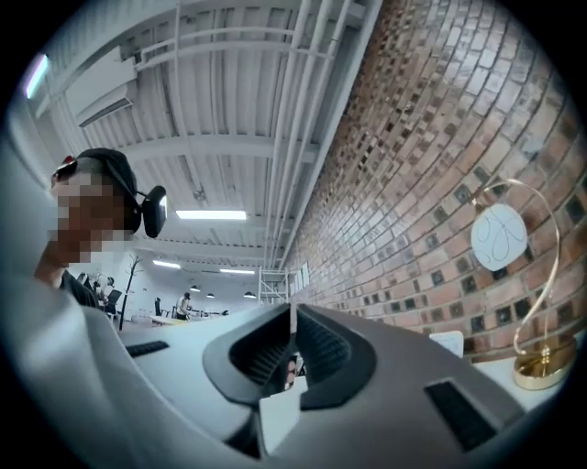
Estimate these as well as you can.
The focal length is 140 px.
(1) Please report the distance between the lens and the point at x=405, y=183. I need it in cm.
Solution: 45.7
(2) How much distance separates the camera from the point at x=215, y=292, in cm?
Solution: 431.4
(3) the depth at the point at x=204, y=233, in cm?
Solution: 355.5
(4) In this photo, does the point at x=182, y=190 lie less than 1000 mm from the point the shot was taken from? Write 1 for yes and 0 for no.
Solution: 0
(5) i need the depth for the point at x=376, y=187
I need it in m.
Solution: 0.636
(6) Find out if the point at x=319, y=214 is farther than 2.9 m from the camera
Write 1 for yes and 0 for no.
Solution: 0
